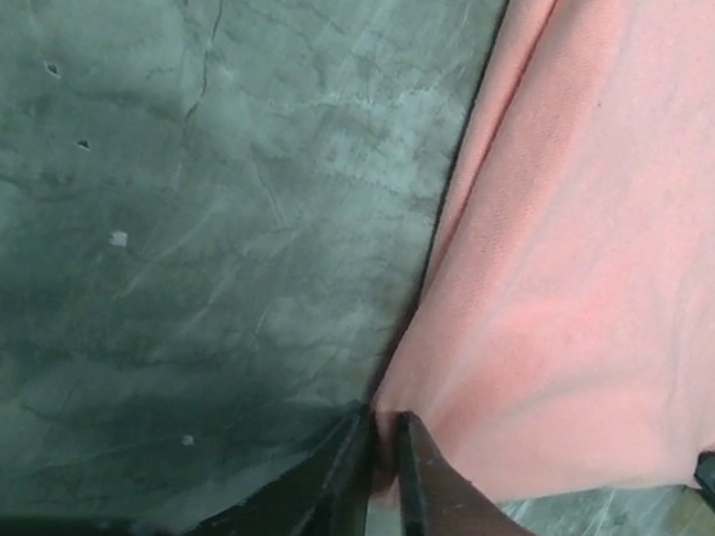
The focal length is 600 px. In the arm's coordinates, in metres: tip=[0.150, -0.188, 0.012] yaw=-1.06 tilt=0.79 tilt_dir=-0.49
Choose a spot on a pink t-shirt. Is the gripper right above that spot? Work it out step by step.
Pink t-shirt: pixel (653, 242)
Going straight down, the gripper lands at: (381, 422)
Offset right in the picture ≈ 0.096 m
Offset up in the picture ≈ 0.031 m
Picture right, in the arm's axes = (cos(yaw), sin(yaw)) = (cos(-1.06), sin(-1.06)) = (0.489, -0.872)
Picture up, in the arm's axes = (-sin(yaw), cos(yaw)) = (0.872, 0.489)
Move = offset right × picture right + offset up × picture up = 0.096 × (0.489, -0.872) + 0.031 × (0.872, 0.489) = (0.074, -0.069) m
New position = tip + move = (0.150, -0.188) + (0.074, -0.069) = (0.224, -0.257) m
Length of the move = √(0.074² + (-0.069)²) = 0.101 m
Lined up (within 0.02 m)? 0.101 ≥ 0.02, so no
